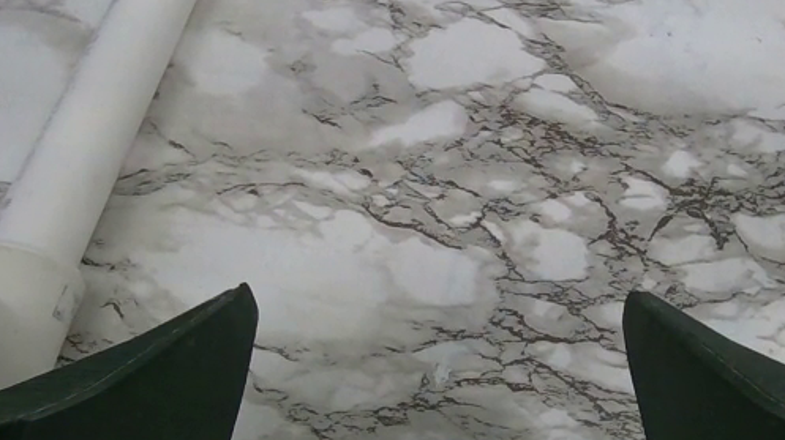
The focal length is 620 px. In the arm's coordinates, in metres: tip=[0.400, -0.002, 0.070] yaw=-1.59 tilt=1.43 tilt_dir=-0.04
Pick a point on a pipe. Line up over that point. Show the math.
Pipe: at (21, 287)
Spot straight below the gripper: (425, 379)
Gap right in the picture ≈ -0.111 m
Gap up in the picture ≈ 0.012 m
Picture right, in the arm's axes = (cos(yaw), sin(yaw)) = (cos(-1.59), sin(-1.59)) = (-0.019, -1.000)
Picture up, in the arm's axes = (-sin(yaw), cos(yaw)) = (1.000, -0.019)
Move = gap right × picture right + gap up × picture up = -0.111 × (-0.019, -1.000) + 0.012 × (1.000, -0.019) = (0.014, 0.111) m
Goal = tip + move = (0.400, -0.002) + (0.014, 0.111) = (0.414, 0.109) m
Distance to move = √(0.014² + 0.111²) = 0.112 m
Lined up to begin with (within 0.02 m)? 0.112 ≥ 0.02, so no
